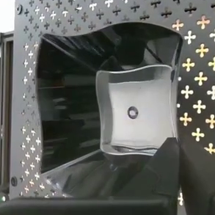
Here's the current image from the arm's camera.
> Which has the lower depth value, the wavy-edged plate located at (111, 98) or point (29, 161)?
Closer: the wavy-edged plate located at (111, 98)
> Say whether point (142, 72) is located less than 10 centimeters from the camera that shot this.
Nope.
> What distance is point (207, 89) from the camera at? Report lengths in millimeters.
The depth is 125 millimeters.
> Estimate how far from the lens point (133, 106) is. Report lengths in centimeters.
I'd say 16.3 centimeters.
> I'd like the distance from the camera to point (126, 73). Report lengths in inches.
Close to 6.5 inches.
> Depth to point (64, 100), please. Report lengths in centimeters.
Approximately 17.7 centimeters.
